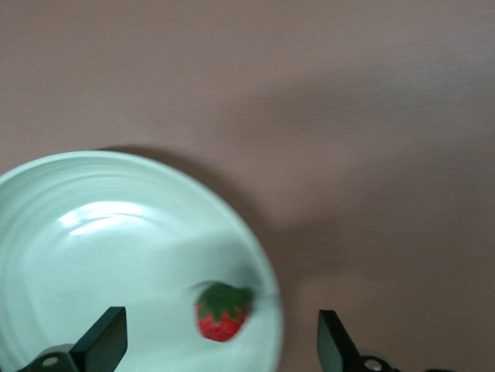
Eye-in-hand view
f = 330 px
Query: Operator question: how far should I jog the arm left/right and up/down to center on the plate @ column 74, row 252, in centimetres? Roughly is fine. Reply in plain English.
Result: 9 centimetres to the left and 3 centimetres up in the gripper's own frame.
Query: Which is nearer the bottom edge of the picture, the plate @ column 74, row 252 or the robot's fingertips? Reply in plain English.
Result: The robot's fingertips are nearer the bottom of the picture than the plate @ column 74, row 252.
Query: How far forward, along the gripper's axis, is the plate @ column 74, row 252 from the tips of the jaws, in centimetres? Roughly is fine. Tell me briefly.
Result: Approx. 4 centimetres.
